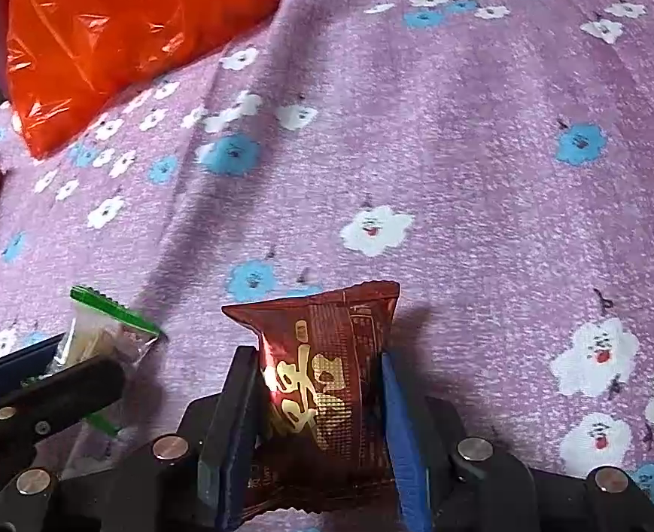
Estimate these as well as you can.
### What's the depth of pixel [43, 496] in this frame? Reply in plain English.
Around 2.4 inches.

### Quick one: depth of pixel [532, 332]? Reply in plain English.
Depth: 5.2 inches.

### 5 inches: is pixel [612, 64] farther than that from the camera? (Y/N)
Y.

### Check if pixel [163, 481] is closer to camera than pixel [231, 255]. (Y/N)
Y.

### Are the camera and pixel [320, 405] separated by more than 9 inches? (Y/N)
N.

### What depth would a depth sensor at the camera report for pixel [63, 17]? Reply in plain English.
10.5 inches.

